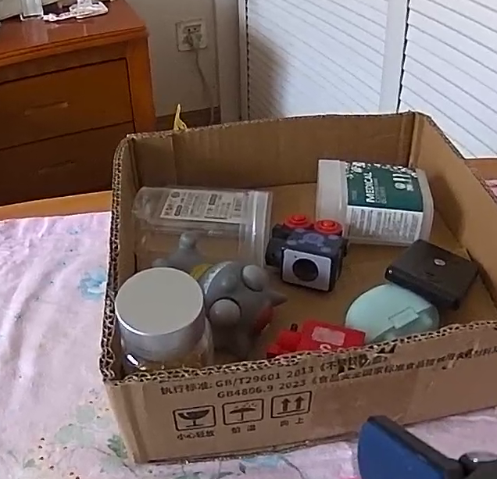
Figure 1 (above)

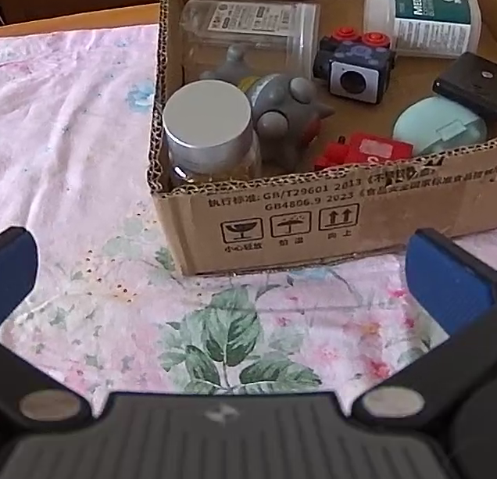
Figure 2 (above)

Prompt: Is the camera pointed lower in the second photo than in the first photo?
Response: Yes.

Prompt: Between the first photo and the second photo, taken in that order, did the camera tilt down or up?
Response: Down.

